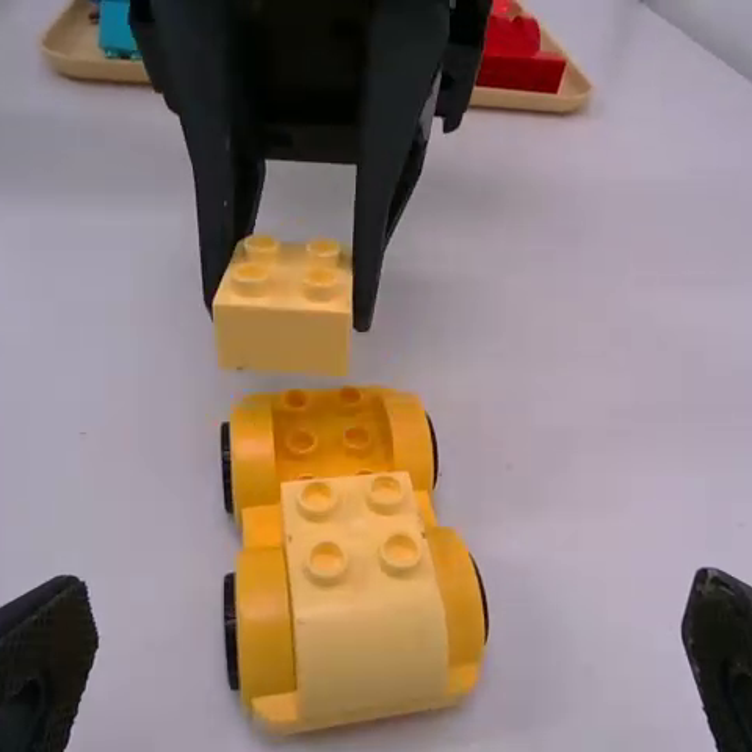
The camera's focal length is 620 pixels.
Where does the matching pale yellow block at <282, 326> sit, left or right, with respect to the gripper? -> left
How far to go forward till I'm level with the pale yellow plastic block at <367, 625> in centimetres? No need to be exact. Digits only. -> 2
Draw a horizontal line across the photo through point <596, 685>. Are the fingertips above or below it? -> above
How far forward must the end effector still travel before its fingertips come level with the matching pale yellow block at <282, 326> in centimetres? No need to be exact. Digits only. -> 6
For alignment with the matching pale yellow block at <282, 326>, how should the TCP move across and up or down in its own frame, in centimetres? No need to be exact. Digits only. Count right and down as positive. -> (-2, -2)
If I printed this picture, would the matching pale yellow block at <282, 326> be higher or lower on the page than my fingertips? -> higher
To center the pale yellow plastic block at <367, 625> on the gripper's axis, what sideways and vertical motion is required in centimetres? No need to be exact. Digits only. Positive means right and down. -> (0, 3)
